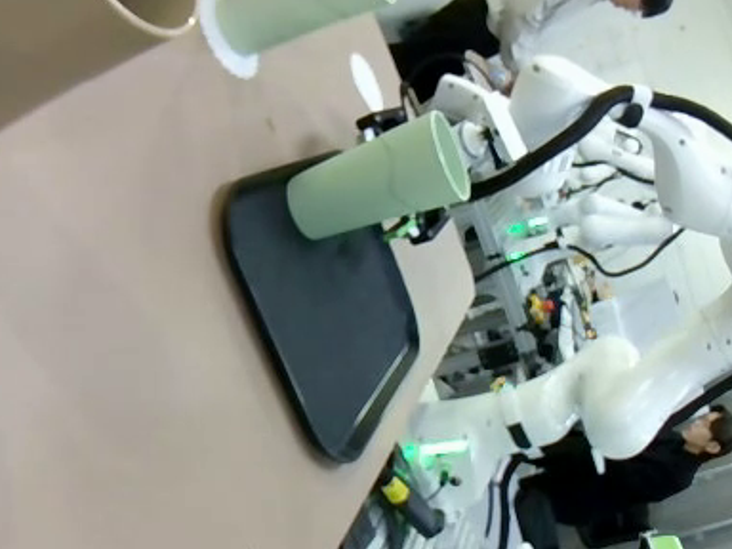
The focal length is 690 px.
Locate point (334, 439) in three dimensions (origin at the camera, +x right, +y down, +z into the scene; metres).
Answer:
(-0.029, 0.145, 0.603)

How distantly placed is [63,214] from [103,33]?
18.3cm

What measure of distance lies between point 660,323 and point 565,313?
1.284ft

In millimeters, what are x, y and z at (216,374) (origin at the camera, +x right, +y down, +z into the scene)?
(-106, 70, 481)

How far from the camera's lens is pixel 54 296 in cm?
36.4

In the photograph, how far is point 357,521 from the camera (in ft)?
2.797

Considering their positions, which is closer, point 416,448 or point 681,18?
point 416,448

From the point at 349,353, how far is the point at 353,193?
16.1 centimetres

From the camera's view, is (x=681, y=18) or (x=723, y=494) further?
(x=681, y=18)

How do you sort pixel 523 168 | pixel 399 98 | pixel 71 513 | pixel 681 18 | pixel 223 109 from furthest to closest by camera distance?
pixel 681 18 > pixel 399 98 > pixel 523 168 > pixel 223 109 > pixel 71 513

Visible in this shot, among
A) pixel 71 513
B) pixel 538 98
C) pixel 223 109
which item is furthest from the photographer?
pixel 538 98

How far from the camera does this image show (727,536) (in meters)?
3.535

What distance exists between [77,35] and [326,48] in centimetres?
70.1

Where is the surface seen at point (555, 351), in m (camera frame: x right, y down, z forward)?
(0.713, 0.288, 2.543)

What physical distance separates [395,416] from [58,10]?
58.5cm

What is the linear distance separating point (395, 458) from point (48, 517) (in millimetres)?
729

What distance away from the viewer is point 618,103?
2.422 ft

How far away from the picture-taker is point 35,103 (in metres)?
0.273

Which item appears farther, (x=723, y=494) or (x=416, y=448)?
(x=723, y=494)

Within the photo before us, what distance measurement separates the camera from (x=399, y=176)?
60.2cm

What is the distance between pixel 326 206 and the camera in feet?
2.093

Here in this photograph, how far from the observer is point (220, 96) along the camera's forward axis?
60.2 cm

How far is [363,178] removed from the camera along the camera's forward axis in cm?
61.8
